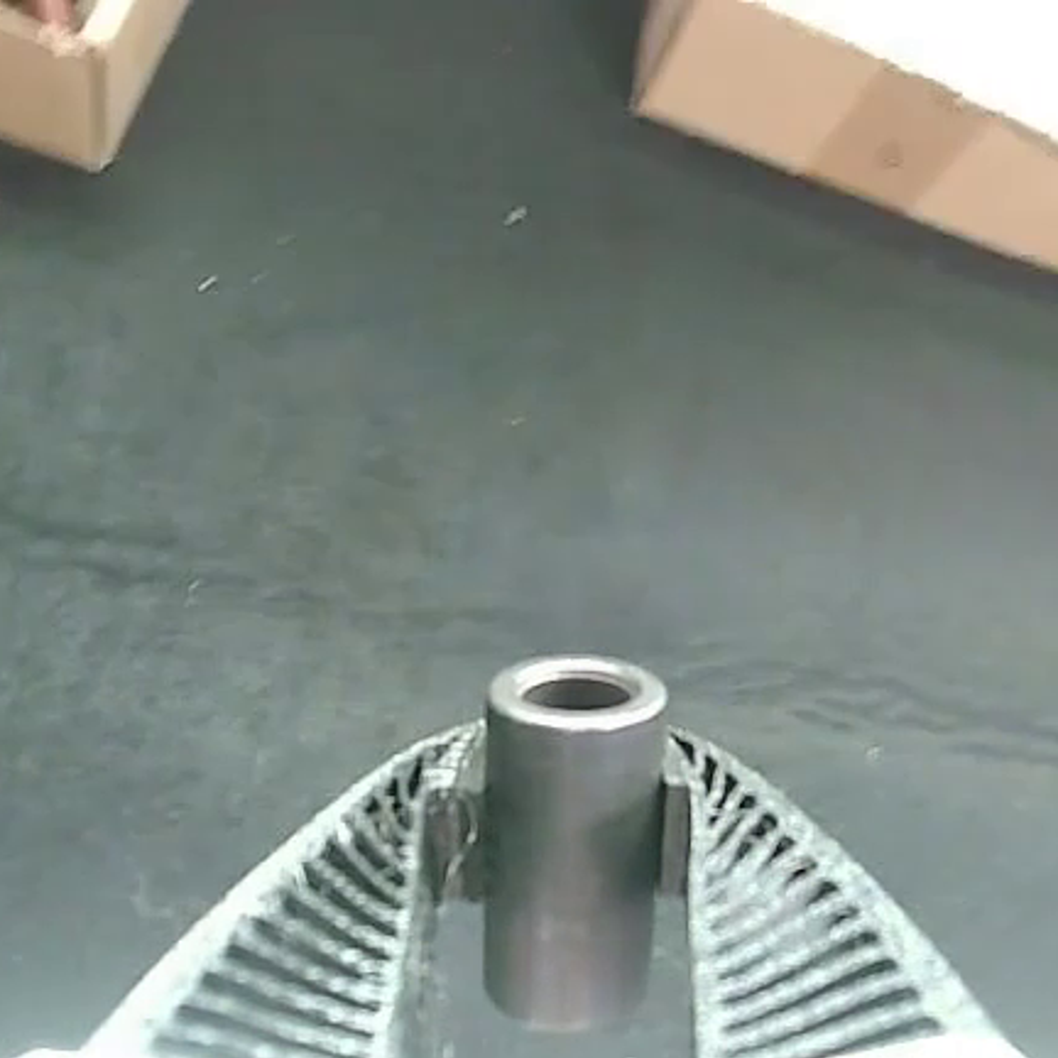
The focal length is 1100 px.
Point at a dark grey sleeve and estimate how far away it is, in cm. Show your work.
Position in the image: (574, 846)
Edges: (560, 1030), (579, 658)
Span in the image = sqrt((579 - 560)^2 + (1030 - 658)^2) = 372 px
True span ≈ 4.2 cm
Distance = focal length * true span / span in the image = 1100 * 4.2 / 372 = 12.4 cm
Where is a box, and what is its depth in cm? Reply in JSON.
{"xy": [904, 111], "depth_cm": 34.6}
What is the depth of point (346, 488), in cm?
27.2
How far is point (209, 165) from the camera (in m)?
0.295
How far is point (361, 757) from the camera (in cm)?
24.7
